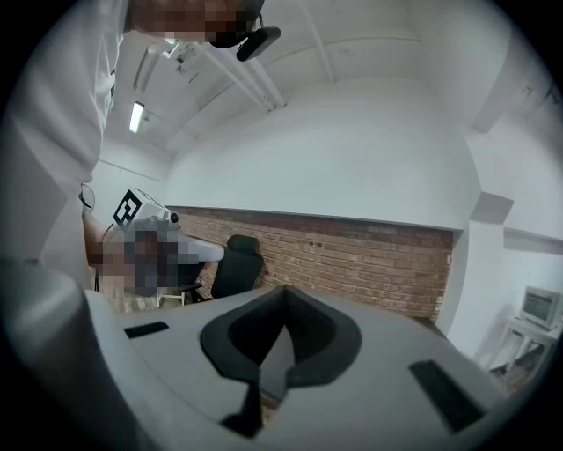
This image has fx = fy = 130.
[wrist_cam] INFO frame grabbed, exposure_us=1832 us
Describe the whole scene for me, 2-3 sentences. It's an indoor room with white upper walls, a white ceiling with strip lighting, and a brick lower wall at the back. A grey and black device fills the bottom of the frame, with a black chair behind it and a boxy white appliance on a stand at the right. People are on the left, partly pixelated, near a white piece with a black square pattern on it.
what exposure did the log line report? It reported an exposure of 1832 us.
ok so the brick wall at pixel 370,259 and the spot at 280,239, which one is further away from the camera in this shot The spot at 280,239
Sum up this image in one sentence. A fisheye view from a gripper-mounted camera shows a white room with a strip of exposed brick, a black chair, and people in pale clothing on the left.
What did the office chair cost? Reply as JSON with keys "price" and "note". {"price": null, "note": "can't tell the price from a photo"}
